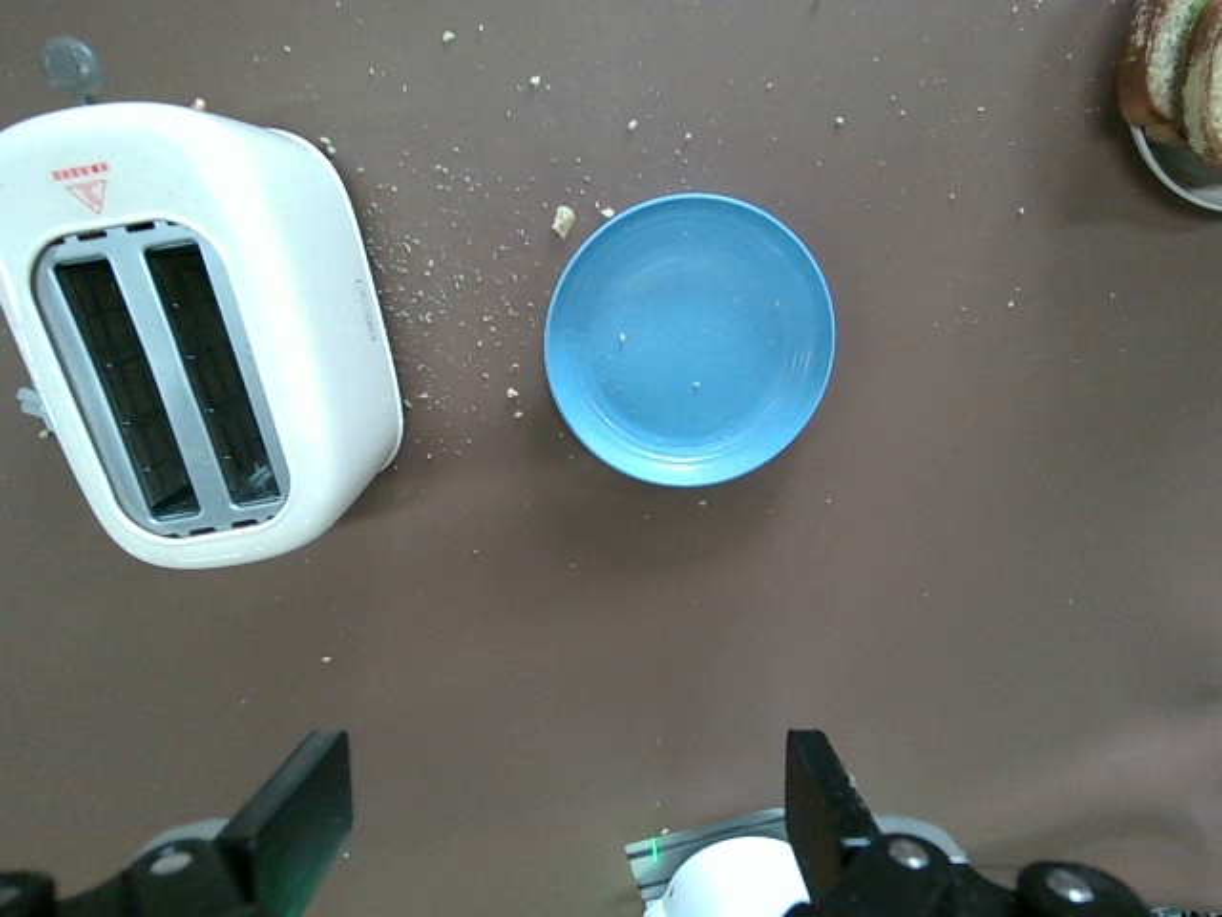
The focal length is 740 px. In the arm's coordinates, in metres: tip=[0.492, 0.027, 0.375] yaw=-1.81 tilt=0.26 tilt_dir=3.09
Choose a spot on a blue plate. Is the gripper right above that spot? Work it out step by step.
Blue plate: at (690, 339)
Where the gripper would land: (575, 378)
Error right in the picture ≈ 0.081 m
Error up in the picture ≈ 0.024 m
Picture right, in the arm's axes = (cos(yaw), sin(yaw)) = (cos(-1.81), sin(-1.81)) = (-0.237, -0.972)
Picture up, in the arm's axes = (-sin(yaw), cos(yaw)) = (0.972, -0.237)
Move = error right × picture right + error up × picture up = 0.081 × (-0.237, -0.972) + 0.024 × (0.972, -0.237) = (0.004, -0.084) m
New position = tip + move = (0.492, 0.027) + (0.004, -0.084) = (0.496, -0.057) m
Distance to move = √(0.004² + (-0.084)²) = 0.084 m
Lined up (within 0.02 m)? 0.084 ≥ 0.02, so no
